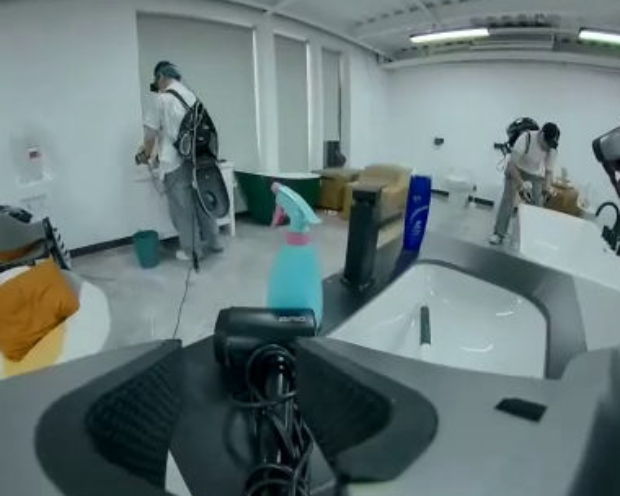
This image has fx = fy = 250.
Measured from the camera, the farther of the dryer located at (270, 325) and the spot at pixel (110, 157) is the spot at pixel (110, 157).
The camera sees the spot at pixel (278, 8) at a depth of two hundred thirty-three centimetres.
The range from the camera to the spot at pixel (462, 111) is four hundred seventeen centimetres.
